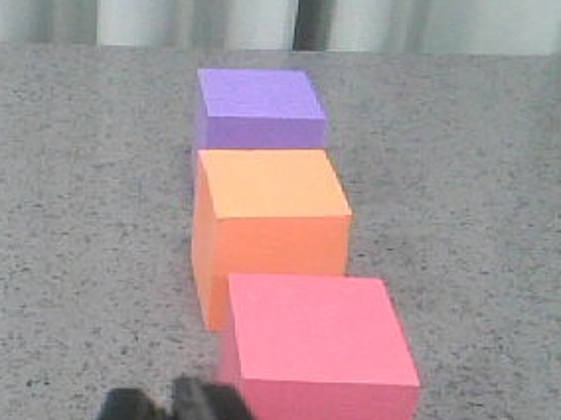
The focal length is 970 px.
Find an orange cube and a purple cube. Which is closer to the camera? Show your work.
Orange cube: pixel (273, 210), depth ≈ 40.5 cm
Purple cube: pixel (247, 107), depth ≈ 49.1 cm
Comparison: 40.5 < 49.1
Answer: orange cube
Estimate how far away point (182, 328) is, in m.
0.433
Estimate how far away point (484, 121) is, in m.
0.629
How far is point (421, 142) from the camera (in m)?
0.597
